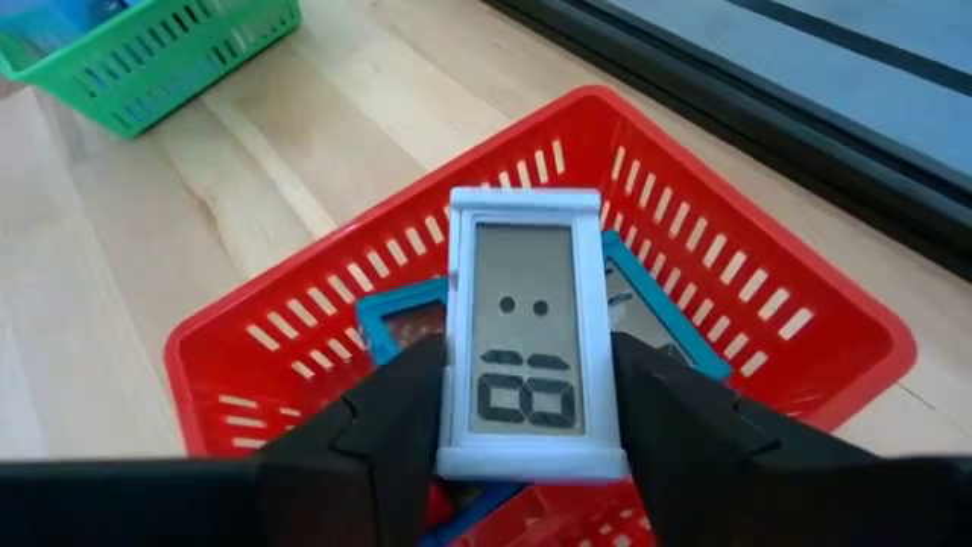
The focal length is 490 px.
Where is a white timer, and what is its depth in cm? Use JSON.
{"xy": [526, 342], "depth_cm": 10.2}
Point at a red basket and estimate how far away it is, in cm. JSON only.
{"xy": [714, 328], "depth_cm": 15.5}
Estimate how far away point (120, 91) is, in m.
0.25
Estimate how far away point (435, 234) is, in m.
0.20
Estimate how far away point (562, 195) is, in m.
0.11
